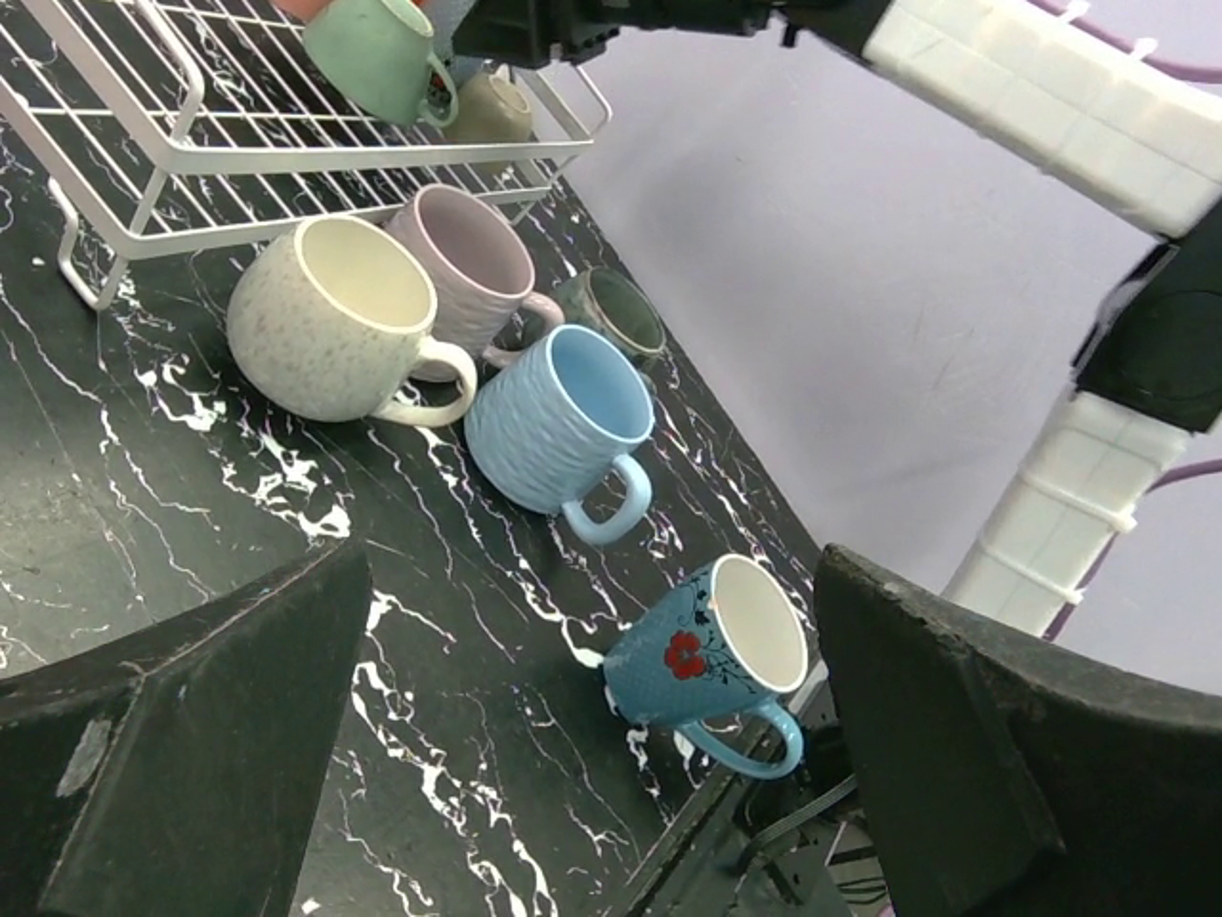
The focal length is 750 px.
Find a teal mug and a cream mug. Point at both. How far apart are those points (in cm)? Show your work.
Teal mug: pixel (371, 46), depth: about 51.3 cm
Cream mug: pixel (333, 310), depth: about 34.7 cm
Offset across the image: about 21.9 cm
Depth offset = 51.3 - 34.7 = 16.6 cm
Total distance = sqrt(offset across the image^2 + depth offset^2) = sqrt(21.9^2 + 16.6^2) = 27.5 cm
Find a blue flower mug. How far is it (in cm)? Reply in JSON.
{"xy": [718, 648], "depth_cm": 38.8}
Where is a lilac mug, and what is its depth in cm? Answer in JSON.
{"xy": [493, 256], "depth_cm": 50.0}
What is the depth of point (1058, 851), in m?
0.069
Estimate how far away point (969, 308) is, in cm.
67.9
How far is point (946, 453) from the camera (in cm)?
71.3
